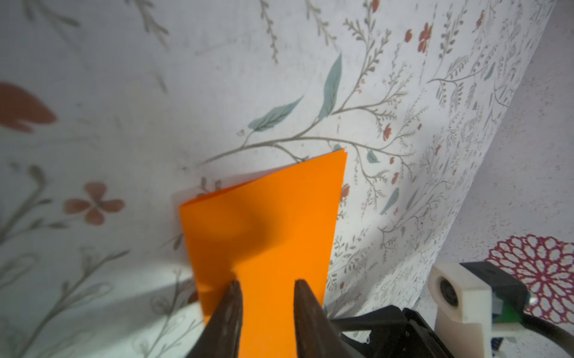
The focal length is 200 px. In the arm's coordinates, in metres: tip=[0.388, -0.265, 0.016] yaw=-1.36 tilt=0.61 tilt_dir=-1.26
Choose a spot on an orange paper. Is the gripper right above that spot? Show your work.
Orange paper: at (260, 228)
Where the gripper would land: (248, 266)
Gap right in the image: about 0.007 m
Gap up in the image: about 0.022 m
Image right, in the arm's axes = (cos(yaw), sin(yaw)) = (cos(-1.36), sin(-1.36)) = (0.209, -0.978)
Image up, in the arm's axes = (-sin(yaw), cos(yaw)) = (0.978, 0.209)
Move = gap right * image right + gap up * image up = 0.007 * (0.209, -0.978) + 0.022 * (0.978, 0.209) = (0.023, -0.002) m
New position = tip + move = (0.388, -0.265) + (0.023, -0.002) = (0.411, -0.267) m
Distance to move = sqrt(0.023^2 + (-0.002)^2) = 0.023 m
Lined up (within 0.02 m)? 0.023 >= 0.02, so no
